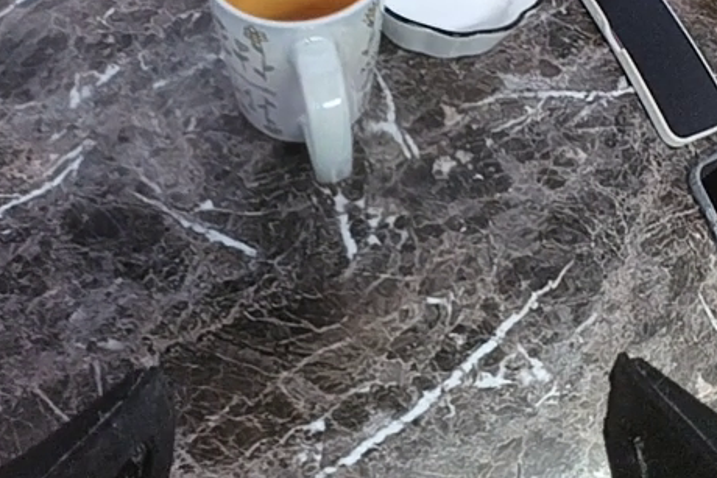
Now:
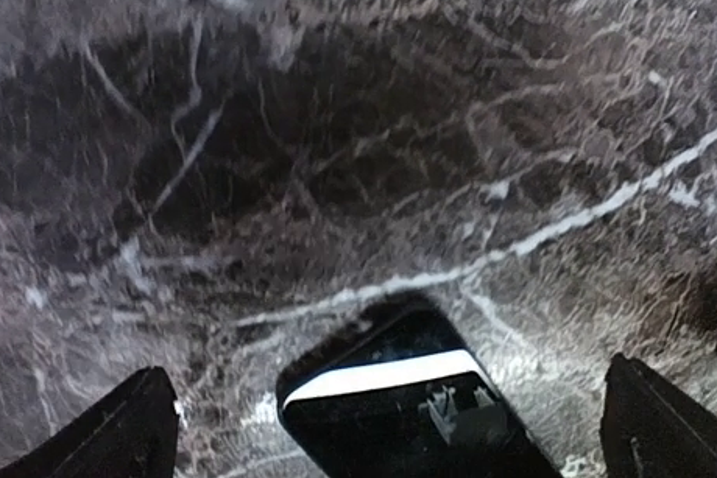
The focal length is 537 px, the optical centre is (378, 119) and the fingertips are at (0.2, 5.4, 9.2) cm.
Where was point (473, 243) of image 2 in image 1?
[309, 465]
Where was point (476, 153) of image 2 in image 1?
[292, 405]
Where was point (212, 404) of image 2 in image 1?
out of view
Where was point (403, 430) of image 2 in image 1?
out of view
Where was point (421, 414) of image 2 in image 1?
out of view
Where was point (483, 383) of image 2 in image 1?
out of view
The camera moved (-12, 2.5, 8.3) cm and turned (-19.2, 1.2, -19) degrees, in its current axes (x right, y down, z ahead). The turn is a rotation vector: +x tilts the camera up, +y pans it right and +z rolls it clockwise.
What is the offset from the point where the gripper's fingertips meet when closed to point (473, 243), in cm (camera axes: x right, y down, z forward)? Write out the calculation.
Match in image 1: (309, 465)
Lens distortion: too large to triangulate
Depth by eye ≈ 19.5 cm
Right of the camera ≈ 3.6 cm
Down from the camera ≈ 4.7 cm
From the fingertips = (right, down, depth) - fingertips = (3.6, 4.7, 19.5) - (0.2, 5.4, 9.2) = (3.4, -0.7, 10.3) cm
Is that point where the fingertips would close? no
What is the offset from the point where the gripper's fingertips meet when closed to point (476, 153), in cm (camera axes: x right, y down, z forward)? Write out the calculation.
Match in image 1: (292, 405)
Lens distortion: too large to triangulate
Depth by eye ≈ 20.0 cm
Right of the camera = (x - centre x) × depth / focal length = (476 - 378) × 20.0 / 537 = 3.6 cm
Down from the camera = (y - centre y) × depth / focal length = (153 - 119) × 20.0 / 537 = 1.3 cm
From the fingertips = (right, down, depth) - fingertips = (3.6, 1.3, 20.0) - (0.2, 5.4, 9.2) = (3.4, -4.1, 10.8) cm
Is that point where the fingertips would close? no
